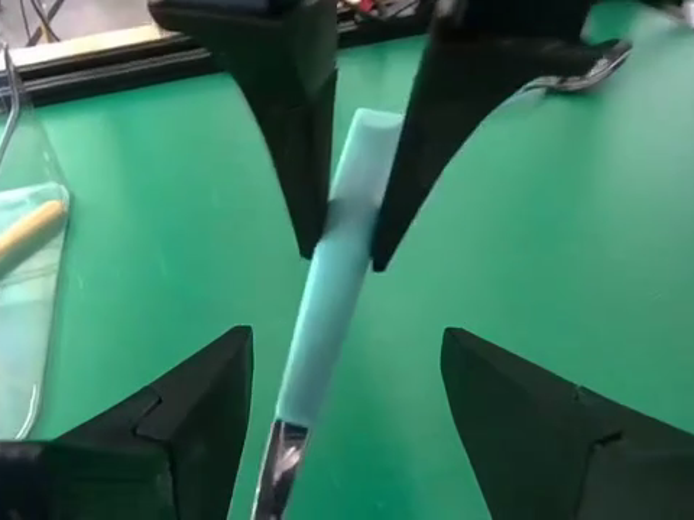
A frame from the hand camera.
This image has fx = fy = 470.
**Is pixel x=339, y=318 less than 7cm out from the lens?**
No.

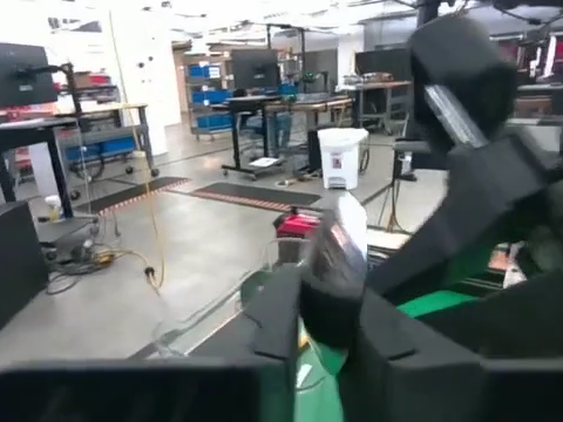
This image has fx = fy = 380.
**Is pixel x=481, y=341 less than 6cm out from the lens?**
No.

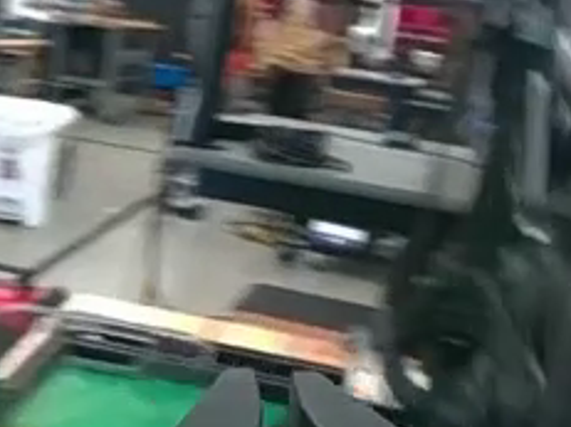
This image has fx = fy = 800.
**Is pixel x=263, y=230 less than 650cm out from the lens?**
Yes.

